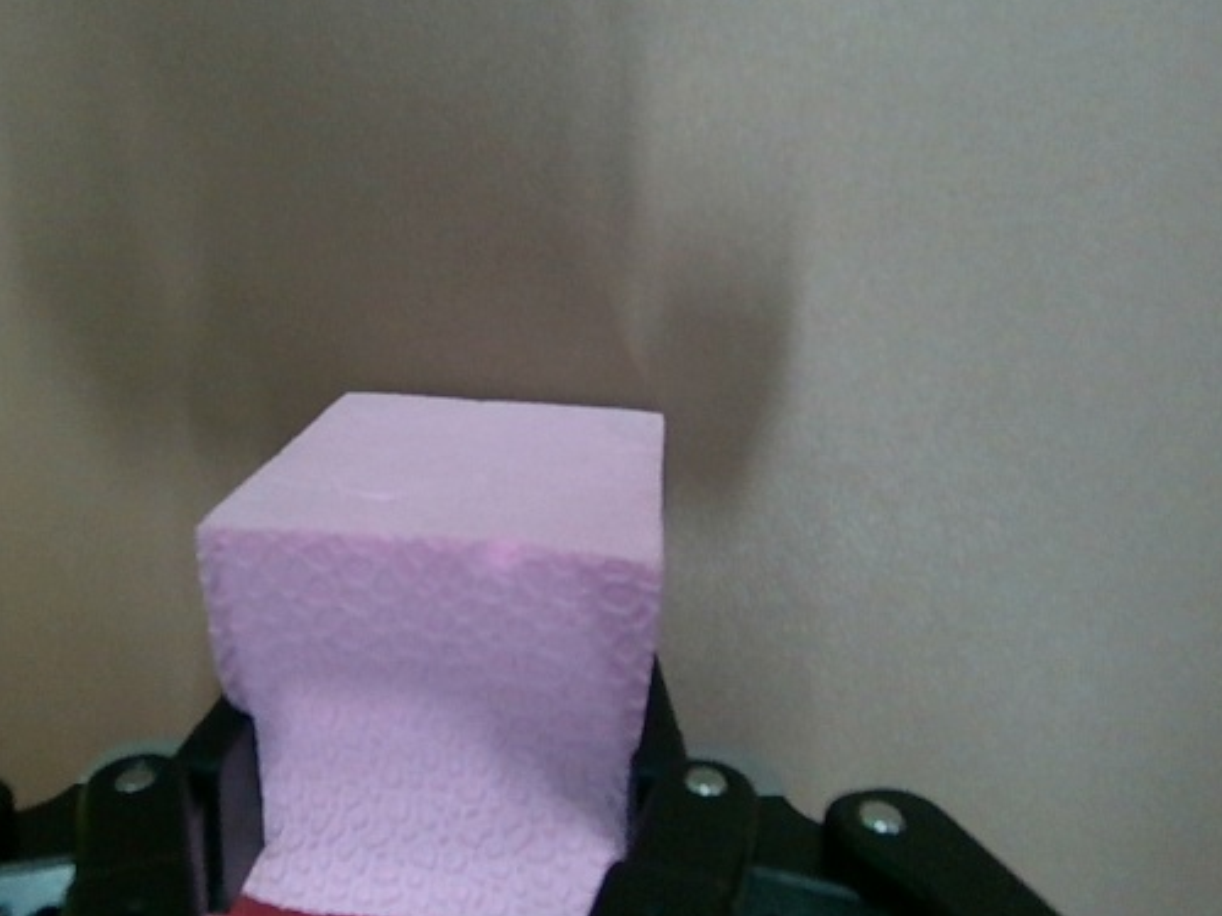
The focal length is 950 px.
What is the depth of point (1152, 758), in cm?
17.8
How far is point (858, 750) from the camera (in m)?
0.185
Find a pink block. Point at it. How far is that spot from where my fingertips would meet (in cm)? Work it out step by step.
Where the fingertips would meet: pixel (455, 726), depth ~ 16.4 cm
Pink block: pixel (434, 579), depth ~ 11.6 cm
Ahead = object depth - fingertip depth = 11.6 - 16.4 = -4.8 cm
Right of the fingertips ~ 0.1 cm
Down from the fingertips ~ -3.6 cm
Total distance = sqrt(ahead**2 + right**2 + down**2) = sqrt((-4.8)**2 + 0.1**2 + (-3.6)**2) = 6.0 cm
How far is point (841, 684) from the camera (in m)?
0.183
